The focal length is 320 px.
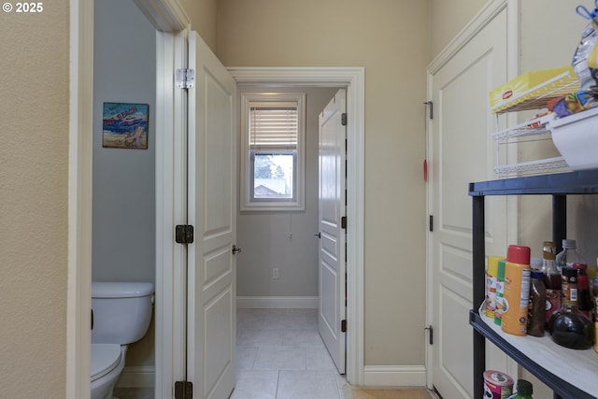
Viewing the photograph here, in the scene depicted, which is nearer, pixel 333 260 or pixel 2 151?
pixel 2 151

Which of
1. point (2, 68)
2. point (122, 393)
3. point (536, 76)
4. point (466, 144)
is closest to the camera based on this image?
point (2, 68)

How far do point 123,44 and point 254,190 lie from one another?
77.9 inches

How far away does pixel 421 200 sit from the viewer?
2.17 metres

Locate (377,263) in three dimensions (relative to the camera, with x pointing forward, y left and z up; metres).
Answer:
(2.17, -0.53, -0.43)

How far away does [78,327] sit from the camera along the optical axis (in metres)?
0.84

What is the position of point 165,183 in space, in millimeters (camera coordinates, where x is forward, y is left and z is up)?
(1513, 629, 75)

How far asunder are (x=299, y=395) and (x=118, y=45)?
2567 millimetres

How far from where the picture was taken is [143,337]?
6.91 feet

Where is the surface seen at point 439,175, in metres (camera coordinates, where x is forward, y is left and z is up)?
(1.99, -0.87, 0.15)

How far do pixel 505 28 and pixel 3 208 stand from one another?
1.79 metres

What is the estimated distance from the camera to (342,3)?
2.18m

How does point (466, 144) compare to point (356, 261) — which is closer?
point (466, 144)

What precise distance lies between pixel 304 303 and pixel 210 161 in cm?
247

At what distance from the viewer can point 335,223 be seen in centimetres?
242

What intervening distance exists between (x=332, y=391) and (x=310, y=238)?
5.90 ft

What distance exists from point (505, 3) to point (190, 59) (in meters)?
1.39

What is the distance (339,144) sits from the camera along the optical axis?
235cm

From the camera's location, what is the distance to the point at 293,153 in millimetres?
3742

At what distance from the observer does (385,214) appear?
2172 millimetres

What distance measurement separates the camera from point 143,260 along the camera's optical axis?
6.98 ft

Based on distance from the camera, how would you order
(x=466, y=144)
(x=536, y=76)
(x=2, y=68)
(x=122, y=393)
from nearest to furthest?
(x=2, y=68) → (x=536, y=76) → (x=466, y=144) → (x=122, y=393)

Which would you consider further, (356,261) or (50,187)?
(356,261)
